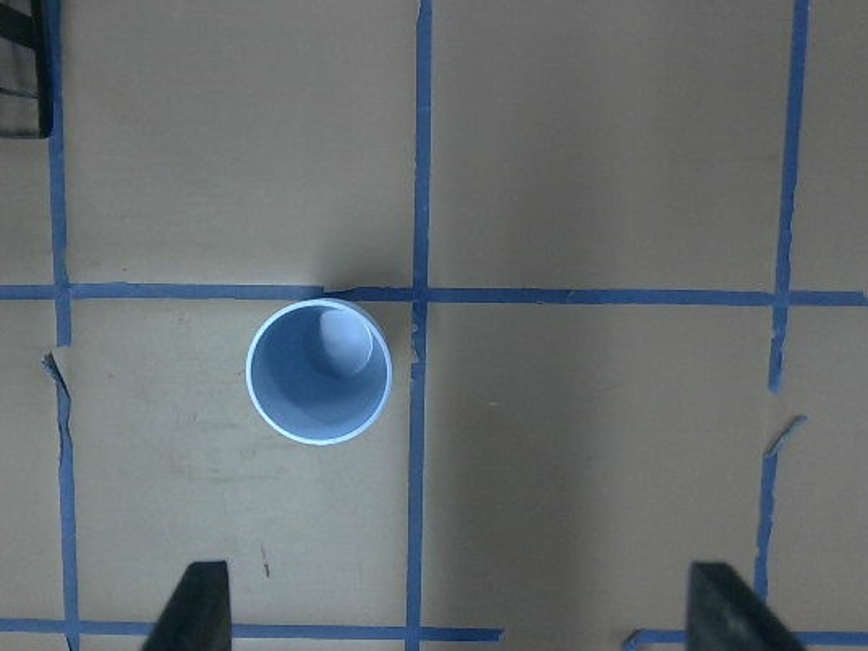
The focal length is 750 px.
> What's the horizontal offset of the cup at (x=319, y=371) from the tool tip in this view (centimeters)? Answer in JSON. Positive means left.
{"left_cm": 6.6}
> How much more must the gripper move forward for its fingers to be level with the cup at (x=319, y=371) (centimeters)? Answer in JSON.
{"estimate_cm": 34.8}
